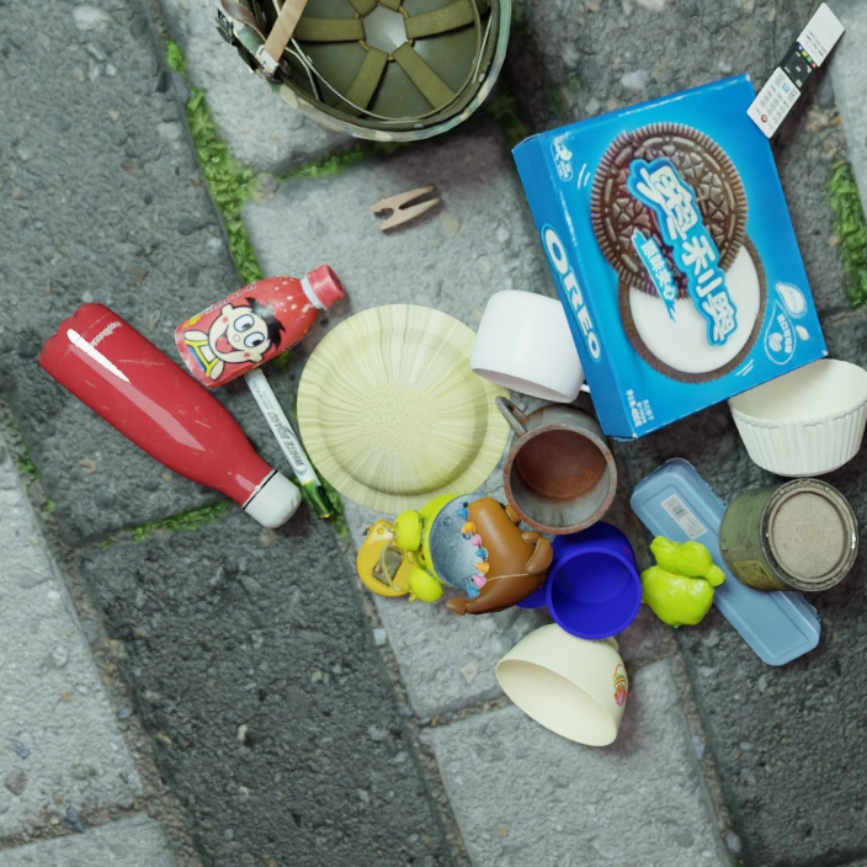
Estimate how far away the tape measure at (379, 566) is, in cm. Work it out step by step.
Edge pixels: (385, 519), (385, 597)
Physical size across the view ≈ 6.8 cm
Size in pixels = 597 − 519 = 78 px
Focal length ≈ 1130 px
Distance from the camera = focal length × physical size / size in pixels = 1130 × 6.8 / 78 = 98.5 cm
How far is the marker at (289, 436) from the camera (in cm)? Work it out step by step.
Edge pixels: (249, 371), (330, 519)
Physical size across the view ≈ 14.6 cm
Size in pixels = √((330 − 249)² + (519 − 371)²) = 169 px
Distance from the camera = focal length × physical size / size in pixels = 1130 × 14.6 / 169 = 97.6 cm
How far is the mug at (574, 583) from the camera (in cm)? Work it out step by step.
Edge pixels: (620, 530), (565, 631)
Physical size across the view ≈ 9.8 cm
Size in pixels = √((620 − 565)² + (631 − 530)²) = 115 px
Distance from the camera = focal length × physical size / size in pixels = 1130 × 9.8 / 115 = 96.3 cm
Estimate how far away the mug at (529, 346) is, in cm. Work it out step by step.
Edge pixels: (470, 361), (581, 362)
Physical size across the view ≈ 8.9 cm
Size in pixels = √((581 − 470)² + (362 − 361)²) = 111 px
Distance from the camera = focal length × physical size / size in pixels = 1130 × 8.9 / 111 = 90.6 cm
